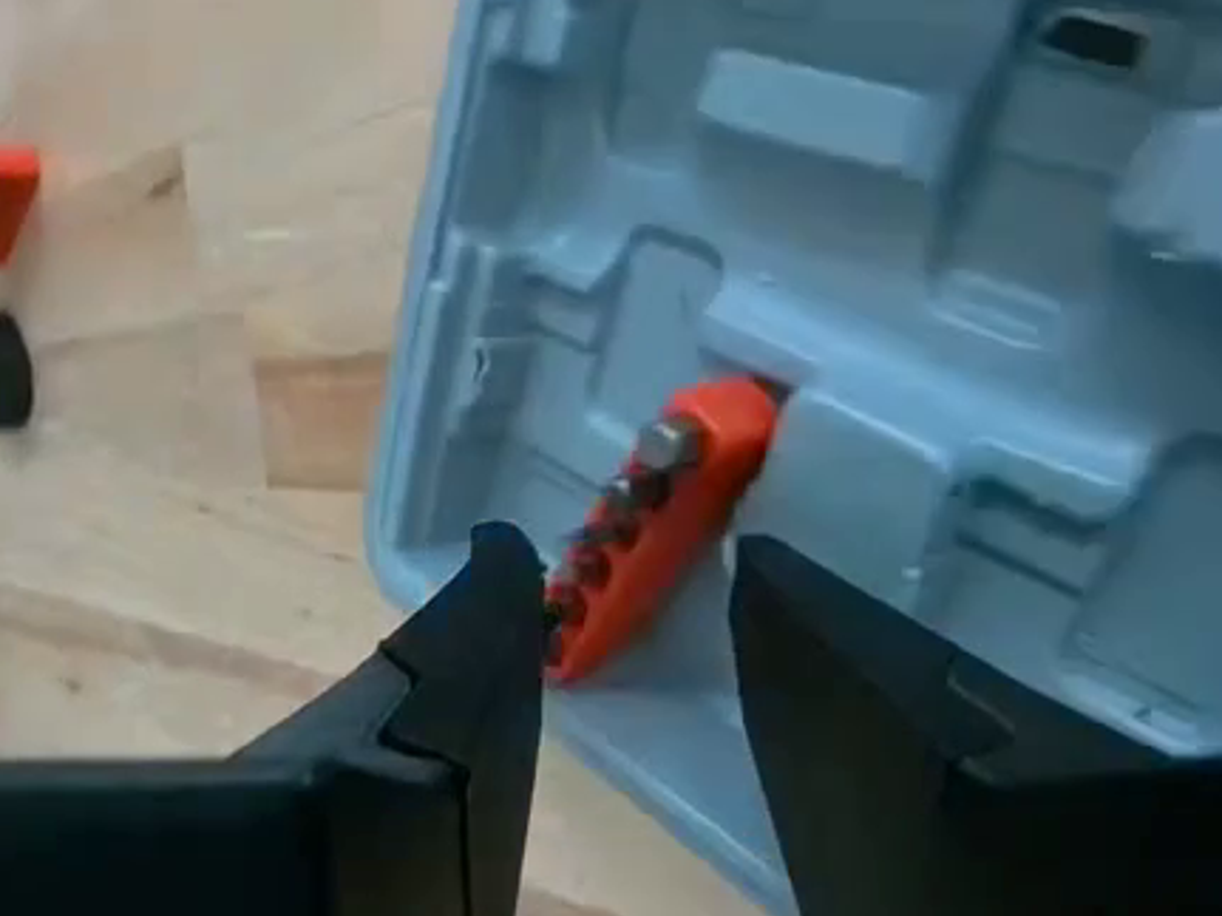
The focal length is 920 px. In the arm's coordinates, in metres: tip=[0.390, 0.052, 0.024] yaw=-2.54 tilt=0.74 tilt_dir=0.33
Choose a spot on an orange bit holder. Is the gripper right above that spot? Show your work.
Orange bit holder: at (647, 517)
Going straight down, the gripper lands at: (785, 515)
Error right in the picture ~ -0.012 m
Error up in the picture ~ 0.001 m
Picture right, in the arm's axes = (cos(yaw), sin(yaw)) = (cos(-2.54), sin(-2.54)) = (-0.824, -0.566)
Picture up, in the arm's axes = (-sin(yaw), cos(yaw)) = (0.566, -0.824)
Move = error right * picture right + error up * picture up = -0.012 * (-0.824, -0.566) + 0.001 * (0.566, -0.824) = (0.010, 0.006) m
Goal = tip + move = (0.390, 0.052) + (0.010, 0.006) = (0.400, 0.058) m
Distance to move = sqrt(0.010**2 + 0.006**2) = 0.012 m
Lined up (within 0.02 m)? 0.012 < 0.02, so yes
